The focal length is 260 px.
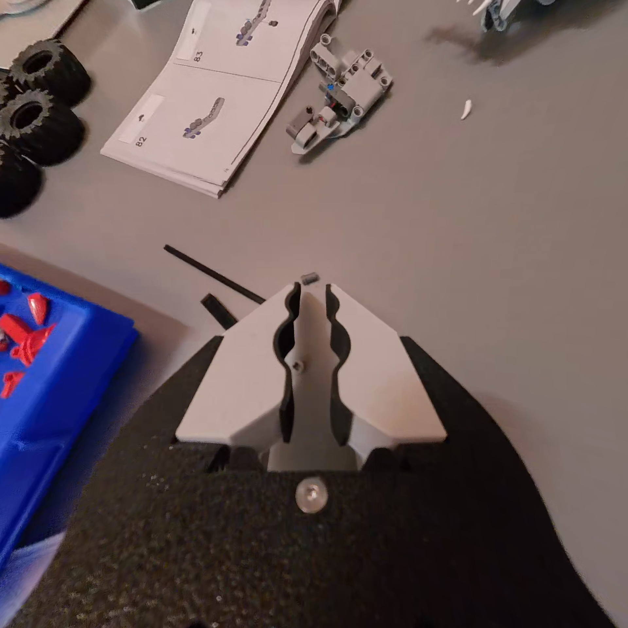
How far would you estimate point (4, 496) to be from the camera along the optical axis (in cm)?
11.4

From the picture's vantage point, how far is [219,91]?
22.0 centimetres

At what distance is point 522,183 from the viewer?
0.16 metres

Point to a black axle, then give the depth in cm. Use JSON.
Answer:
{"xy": [214, 273], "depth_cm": 17.4}

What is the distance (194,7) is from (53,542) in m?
0.41

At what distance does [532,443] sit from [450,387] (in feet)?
0.30

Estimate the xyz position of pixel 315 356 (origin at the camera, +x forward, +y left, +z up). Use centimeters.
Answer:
(15.3, -0.1, -2.5)

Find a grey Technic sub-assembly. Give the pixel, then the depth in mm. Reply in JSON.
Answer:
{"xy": [340, 98], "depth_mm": 182}

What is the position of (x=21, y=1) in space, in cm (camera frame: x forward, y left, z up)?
(29.5, 32.8, 35.1)

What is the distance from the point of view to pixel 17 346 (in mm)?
169

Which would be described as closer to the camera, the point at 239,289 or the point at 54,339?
the point at 54,339

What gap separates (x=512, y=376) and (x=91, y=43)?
0.47 m

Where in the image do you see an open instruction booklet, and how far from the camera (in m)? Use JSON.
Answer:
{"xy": [217, 92], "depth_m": 0.220}

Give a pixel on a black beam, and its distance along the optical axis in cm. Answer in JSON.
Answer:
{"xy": [217, 311], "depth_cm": 16.4}

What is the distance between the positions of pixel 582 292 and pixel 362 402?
0.15 meters

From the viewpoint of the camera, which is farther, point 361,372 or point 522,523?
point 361,372

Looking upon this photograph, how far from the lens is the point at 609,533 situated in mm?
113

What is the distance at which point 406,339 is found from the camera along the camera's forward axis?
0.313 feet

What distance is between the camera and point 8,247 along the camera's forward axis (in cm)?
21.0

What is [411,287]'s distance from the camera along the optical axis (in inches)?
6.13

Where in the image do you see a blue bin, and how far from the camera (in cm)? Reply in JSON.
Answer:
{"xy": [85, 391], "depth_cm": 13.1}

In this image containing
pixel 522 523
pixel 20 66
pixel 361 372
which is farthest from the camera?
pixel 20 66
